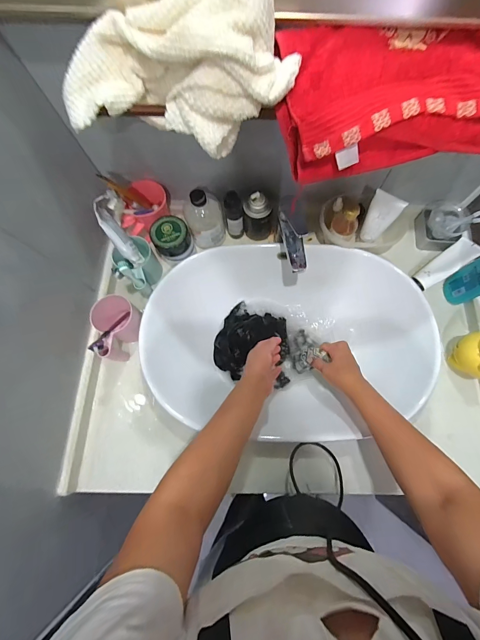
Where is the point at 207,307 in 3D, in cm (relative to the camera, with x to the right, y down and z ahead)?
(-6.8, -3.5, 71.7)

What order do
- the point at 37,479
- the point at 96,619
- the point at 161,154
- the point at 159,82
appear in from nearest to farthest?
the point at 96,619 → the point at 159,82 → the point at 37,479 → the point at 161,154

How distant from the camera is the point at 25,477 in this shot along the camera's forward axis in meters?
0.538

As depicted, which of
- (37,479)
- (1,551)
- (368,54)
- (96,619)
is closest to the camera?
(96,619)

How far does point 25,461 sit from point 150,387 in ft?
0.670

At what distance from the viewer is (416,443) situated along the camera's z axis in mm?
419

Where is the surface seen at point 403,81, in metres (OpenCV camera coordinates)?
(0.196, -0.287, 0.334)

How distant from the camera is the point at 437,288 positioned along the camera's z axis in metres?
0.676

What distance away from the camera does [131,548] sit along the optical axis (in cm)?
32.1

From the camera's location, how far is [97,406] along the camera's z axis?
66.3 centimetres

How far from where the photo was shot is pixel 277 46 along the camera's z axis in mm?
325

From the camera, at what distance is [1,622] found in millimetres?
489

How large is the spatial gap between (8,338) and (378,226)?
0.666m

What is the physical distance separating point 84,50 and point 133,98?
0.063 metres

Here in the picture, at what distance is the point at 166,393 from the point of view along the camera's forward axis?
634 millimetres

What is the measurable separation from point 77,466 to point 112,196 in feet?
1.632

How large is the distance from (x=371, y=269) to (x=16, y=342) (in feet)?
2.124

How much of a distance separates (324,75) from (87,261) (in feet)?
1.705

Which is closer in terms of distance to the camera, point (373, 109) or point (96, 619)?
point (96, 619)

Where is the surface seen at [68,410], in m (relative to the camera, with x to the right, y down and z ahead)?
(-0.304, 0.157, 0.612)

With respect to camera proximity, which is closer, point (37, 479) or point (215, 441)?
point (215, 441)

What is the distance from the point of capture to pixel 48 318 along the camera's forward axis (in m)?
0.555

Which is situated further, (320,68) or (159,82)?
(159,82)
